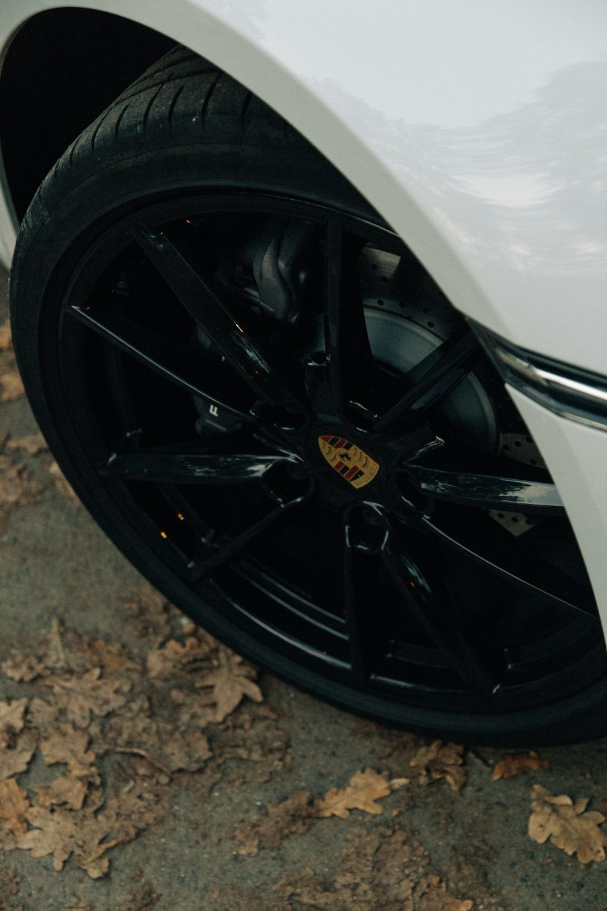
The fallen oak leaf near 357,794 length?
Probably 0.10 m.
Give me the longest visible dimension of the dry brown leaf near 89,829.
Estimated 0.15 m.
Tell me the distance from the viewpoint to the dry brown leaf near 89,829.
Maybe 1.39 m.
